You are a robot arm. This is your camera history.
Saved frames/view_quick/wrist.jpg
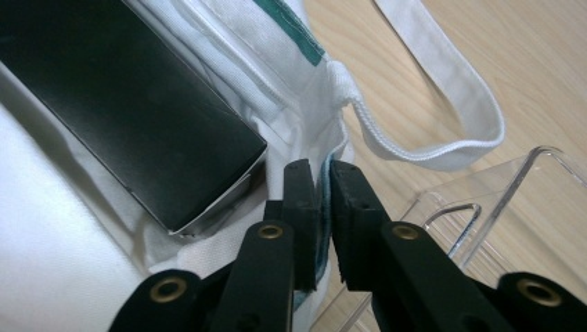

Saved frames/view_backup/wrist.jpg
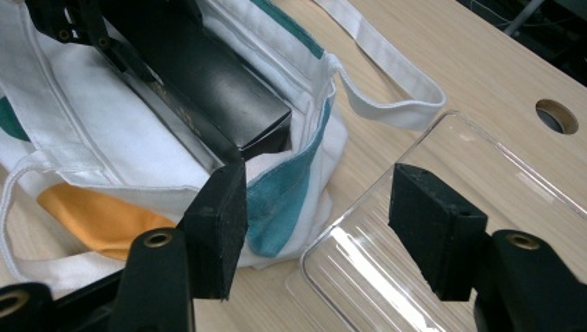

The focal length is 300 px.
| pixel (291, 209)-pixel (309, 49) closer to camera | Pixel (291, 209) |
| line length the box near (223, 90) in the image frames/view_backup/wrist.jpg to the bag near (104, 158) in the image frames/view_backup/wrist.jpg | 9.1cm |
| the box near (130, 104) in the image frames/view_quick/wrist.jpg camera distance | 11.0cm |
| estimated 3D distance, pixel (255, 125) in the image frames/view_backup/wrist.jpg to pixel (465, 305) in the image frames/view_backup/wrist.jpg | 20.2cm |
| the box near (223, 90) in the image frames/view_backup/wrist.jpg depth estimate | 20.5cm |
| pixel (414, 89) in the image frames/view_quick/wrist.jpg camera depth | 21.4cm |
